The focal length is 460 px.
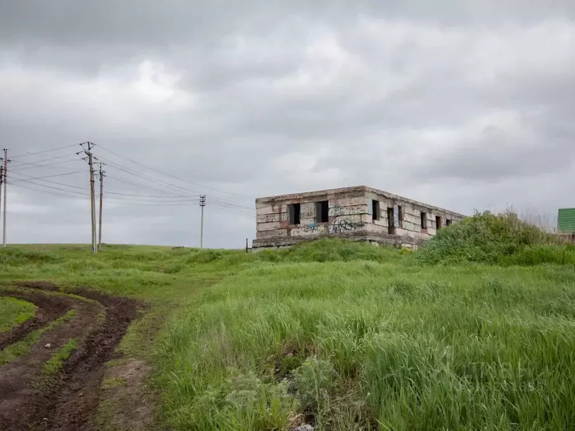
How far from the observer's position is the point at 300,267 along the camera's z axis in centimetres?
1639

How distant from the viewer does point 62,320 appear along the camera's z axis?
10060mm

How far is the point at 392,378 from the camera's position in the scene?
12.8 ft

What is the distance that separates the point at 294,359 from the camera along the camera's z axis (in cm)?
488

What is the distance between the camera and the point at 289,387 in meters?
4.37

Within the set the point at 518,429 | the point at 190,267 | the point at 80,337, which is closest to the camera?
the point at 518,429

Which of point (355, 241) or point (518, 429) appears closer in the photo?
point (518, 429)

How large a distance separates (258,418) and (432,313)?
2962 millimetres

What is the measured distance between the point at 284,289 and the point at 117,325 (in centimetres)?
375

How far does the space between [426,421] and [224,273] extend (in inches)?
710

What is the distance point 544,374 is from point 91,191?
38.4 metres

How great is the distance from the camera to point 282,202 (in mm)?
27967

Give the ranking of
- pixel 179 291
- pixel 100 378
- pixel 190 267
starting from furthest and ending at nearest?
pixel 190 267, pixel 179 291, pixel 100 378

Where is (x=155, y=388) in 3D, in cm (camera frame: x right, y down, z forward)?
(-166, 219, 574)

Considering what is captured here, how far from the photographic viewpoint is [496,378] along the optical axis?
3554mm

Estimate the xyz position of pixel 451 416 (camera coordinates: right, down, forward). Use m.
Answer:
(1.12, 1.36, 3.11)

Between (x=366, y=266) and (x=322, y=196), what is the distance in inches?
463

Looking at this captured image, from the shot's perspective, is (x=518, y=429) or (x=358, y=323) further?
(x=358, y=323)

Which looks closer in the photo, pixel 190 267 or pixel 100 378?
pixel 100 378

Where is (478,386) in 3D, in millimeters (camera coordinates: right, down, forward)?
(1393, 1248, 3340)

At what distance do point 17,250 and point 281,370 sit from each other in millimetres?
28979

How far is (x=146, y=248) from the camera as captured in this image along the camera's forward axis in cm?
4806

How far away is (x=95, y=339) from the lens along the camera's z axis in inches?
340
